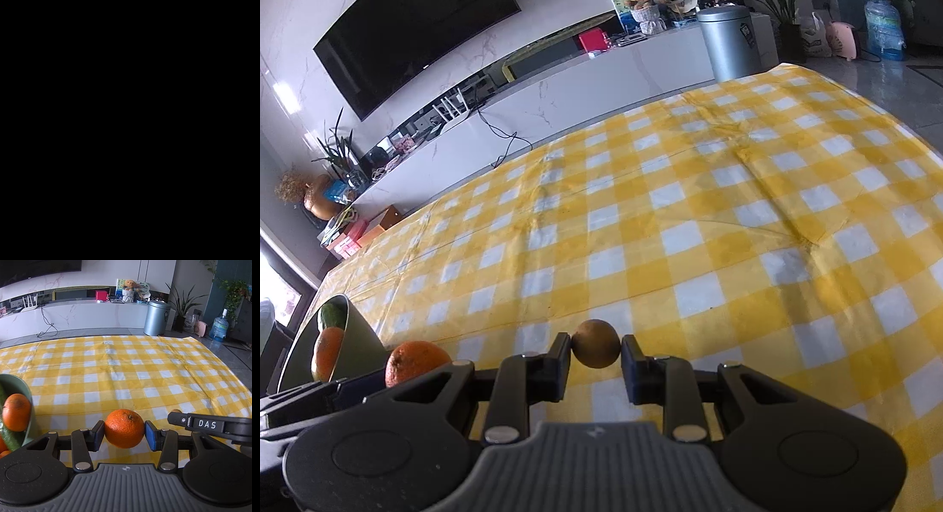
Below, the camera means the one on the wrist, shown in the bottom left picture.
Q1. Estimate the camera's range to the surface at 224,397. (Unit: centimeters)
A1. 32.3 cm.

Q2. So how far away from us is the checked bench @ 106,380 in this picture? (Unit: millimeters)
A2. 317 mm.

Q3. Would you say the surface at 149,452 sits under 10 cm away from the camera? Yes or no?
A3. No.

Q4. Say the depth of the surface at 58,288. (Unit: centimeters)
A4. 132.0 cm.

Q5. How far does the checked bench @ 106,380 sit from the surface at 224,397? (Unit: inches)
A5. 12.2 in.

